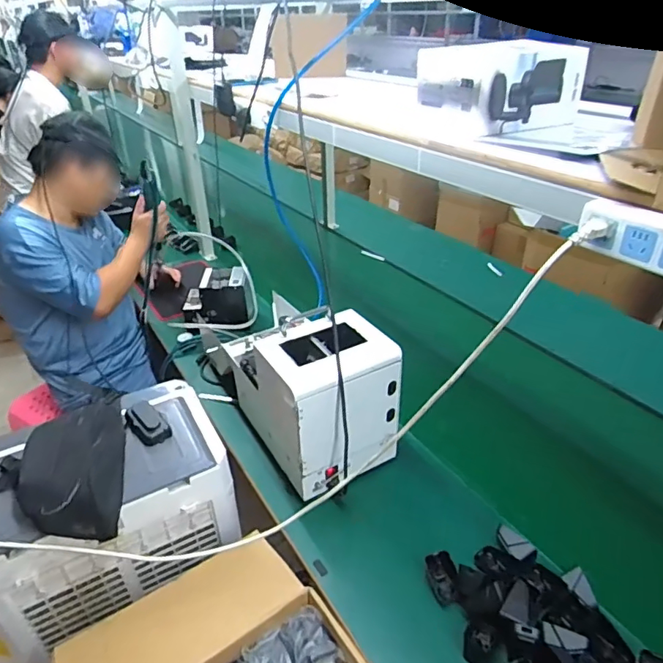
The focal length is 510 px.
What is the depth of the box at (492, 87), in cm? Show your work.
Edge pixels: (417, 94), (584, 81)
Physical span ≈ 28.4 cm
Span in pixels = √((584 - 417)² + (94 - 81)²) = 168 px
Distance = focal length · physical span / span in pixels = 510 · 28.4 / 168 = 86.2 cm
